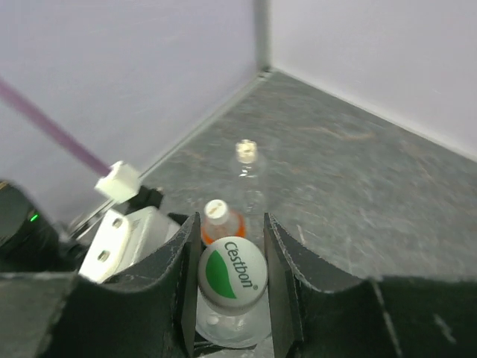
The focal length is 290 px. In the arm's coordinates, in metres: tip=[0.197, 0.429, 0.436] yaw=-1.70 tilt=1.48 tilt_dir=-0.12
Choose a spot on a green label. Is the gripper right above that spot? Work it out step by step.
Green label: pixel (216, 268)
Where the gripper would land: (263, 333)
Error right in the image ≈ -0.005 m
Error up in the image ≈ -0.029 m (as if seen from straight overhead; perspective puts the point's pixel above the landing spot)
Image right, in the arm's axes = (cos(yaw), sin(yaw)) = (cos(-1.70), sin(-1.70)) = (-0.129, -0.992)
Image up, in the arm's axes = (-sin(yaw), cos(yaw)) = (0.992, -0.129)
Move = error right * image right + error up * image up = -0.005 * (-0.129, -0.992) + (-0.029) * (0.992, -0.129) = (-0.028, 0.009) m
Goal = tip + move = (0.197, 0.429) + (-0.028, 0.009) = (0.169, 0.438) m
Length of the move = sqrt((-0.028)^2 + 0.009^2) = 0.029 m
Lined up (within 0.02 m)? 0.029 >= 0.02, so no
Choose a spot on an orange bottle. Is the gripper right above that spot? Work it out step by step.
Orange bottle: pixel (222, 221)
Where the gripper would land: (263, 333)
Error right in the image ≈ -0.040 m
Error up in the image ≈ 0.109 m
Image right, in the arm's axes = (cos(yaw), sin(yaw)) = (cos(-1.70), sin(-1.70)) = (-0.129, -0.992)
Image up, in the arm's axes = (-sin(yaw), cos(yaw)) = (0.992, -0.129)
Move = error right * image right + error up * image up = -0.040 * (-0.129, -0.992) + 0.109 * (0.992, -0.129) = (0.113, 0.026) m
Goal = tip + move = (0.197, 0.429) + (0.113, 0.026) = (0.310, 0.455) m
Length of the move = sqrt(0.113^2 + 0.026^2) = 0.116 m
Lined up (within 0.02 m)? 0.116 >= 0.02, so no
